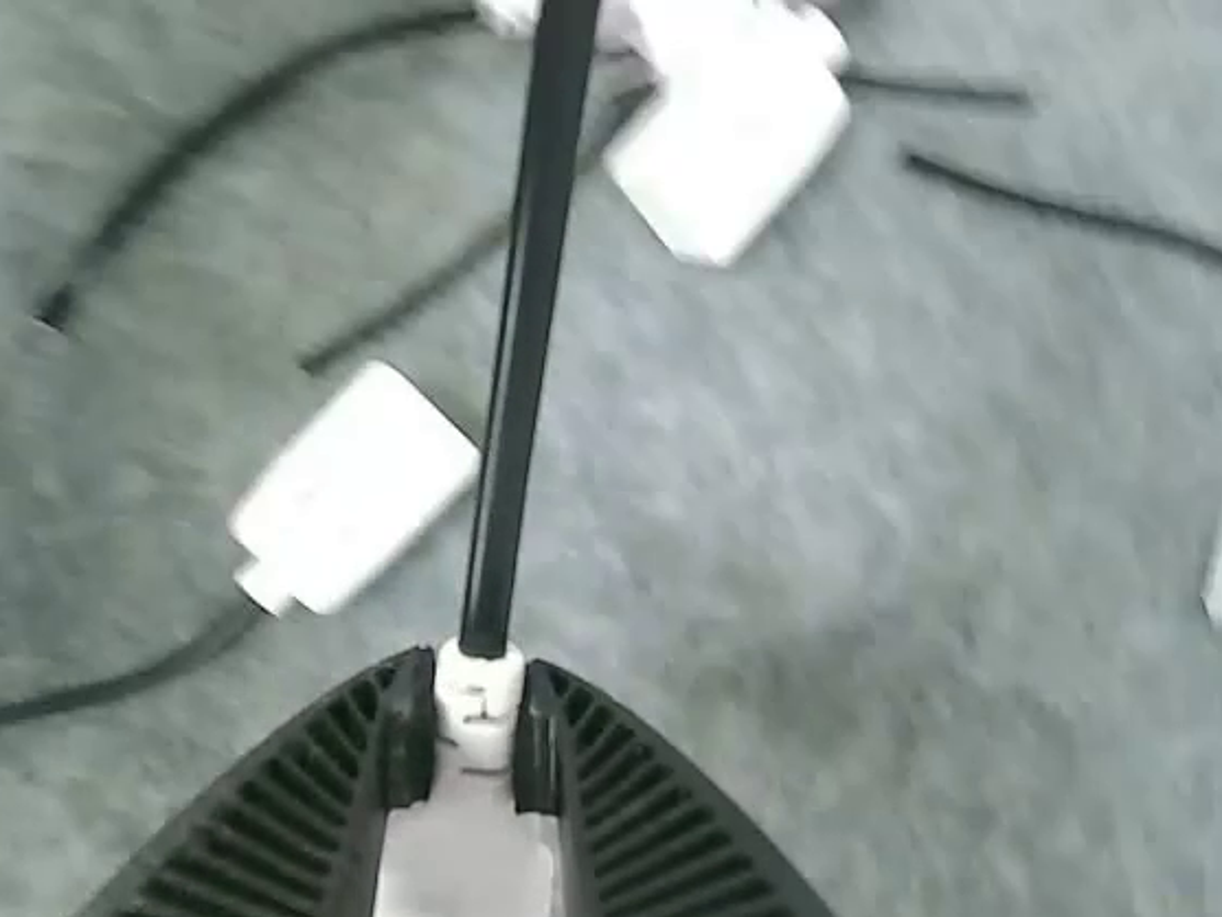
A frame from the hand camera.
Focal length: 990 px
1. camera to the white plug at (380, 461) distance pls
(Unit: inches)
8.7
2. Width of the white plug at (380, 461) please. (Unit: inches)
1.4
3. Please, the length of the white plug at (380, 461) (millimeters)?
59
